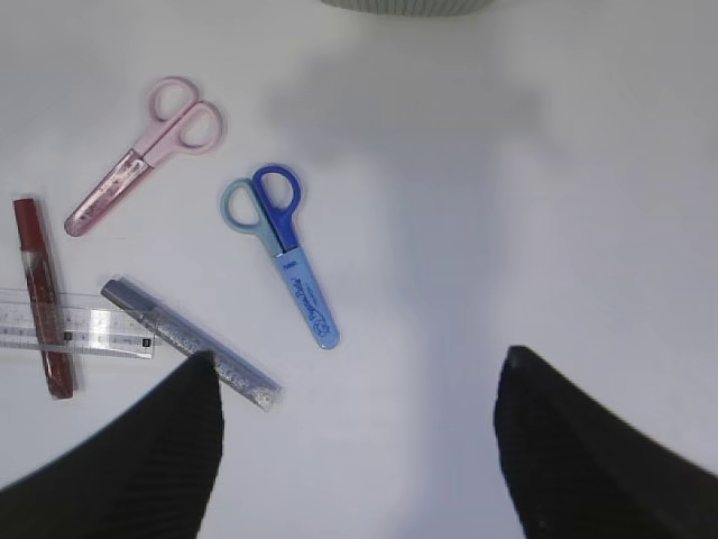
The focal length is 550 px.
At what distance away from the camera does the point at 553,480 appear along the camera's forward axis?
0.299 ft

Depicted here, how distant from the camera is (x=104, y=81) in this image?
0.36m

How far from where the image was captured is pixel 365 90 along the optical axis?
1.155 feet

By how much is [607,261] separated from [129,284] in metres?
0.31

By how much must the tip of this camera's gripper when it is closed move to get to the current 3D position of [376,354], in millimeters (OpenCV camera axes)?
(11, 43, 236)

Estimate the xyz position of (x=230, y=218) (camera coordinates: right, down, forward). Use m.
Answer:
(-0.084, -0.019, 0.356)

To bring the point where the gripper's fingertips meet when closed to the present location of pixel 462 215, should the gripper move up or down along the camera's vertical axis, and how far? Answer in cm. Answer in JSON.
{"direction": "up", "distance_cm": 4.7}

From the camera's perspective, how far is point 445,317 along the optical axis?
355mm

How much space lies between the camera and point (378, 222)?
35.4 centimetres

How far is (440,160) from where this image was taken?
0.35 m

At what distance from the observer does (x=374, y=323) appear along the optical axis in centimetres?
35.7

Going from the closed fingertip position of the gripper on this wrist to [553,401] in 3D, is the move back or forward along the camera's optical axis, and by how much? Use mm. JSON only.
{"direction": "back", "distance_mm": 28}

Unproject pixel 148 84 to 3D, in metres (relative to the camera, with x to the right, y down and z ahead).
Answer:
(-0.137, -0.105, 0.357)

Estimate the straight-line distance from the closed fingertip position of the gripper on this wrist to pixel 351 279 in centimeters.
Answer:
23.5

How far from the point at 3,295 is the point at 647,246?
0.42 meters

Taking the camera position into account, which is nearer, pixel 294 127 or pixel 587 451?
pixel 587 451

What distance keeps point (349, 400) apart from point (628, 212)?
0.702 ft

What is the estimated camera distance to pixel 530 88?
34.9cm

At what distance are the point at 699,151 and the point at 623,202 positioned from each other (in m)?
0.06

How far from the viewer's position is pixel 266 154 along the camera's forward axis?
1.166 feet

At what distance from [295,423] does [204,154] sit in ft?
0.61

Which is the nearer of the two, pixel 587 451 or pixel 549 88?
pixel 587 451

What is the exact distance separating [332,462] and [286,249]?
0.14 m

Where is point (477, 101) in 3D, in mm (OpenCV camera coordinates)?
(74, -93, 350)

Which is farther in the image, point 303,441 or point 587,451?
point 303,441
